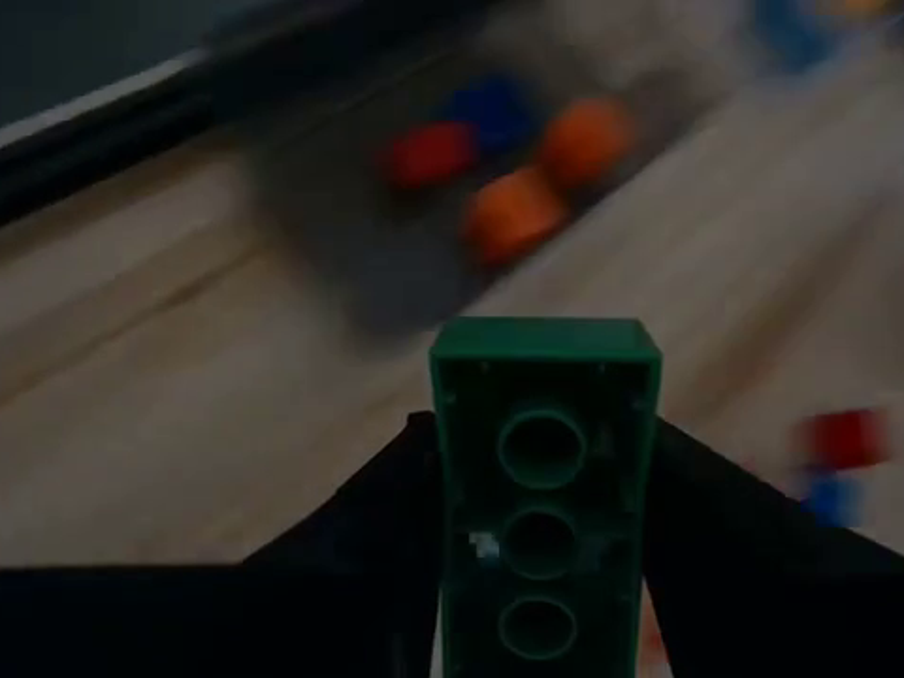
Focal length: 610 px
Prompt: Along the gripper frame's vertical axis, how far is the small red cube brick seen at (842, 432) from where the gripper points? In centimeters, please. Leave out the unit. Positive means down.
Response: 10.3

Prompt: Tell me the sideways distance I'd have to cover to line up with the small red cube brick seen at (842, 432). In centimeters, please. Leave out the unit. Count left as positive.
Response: -18.4

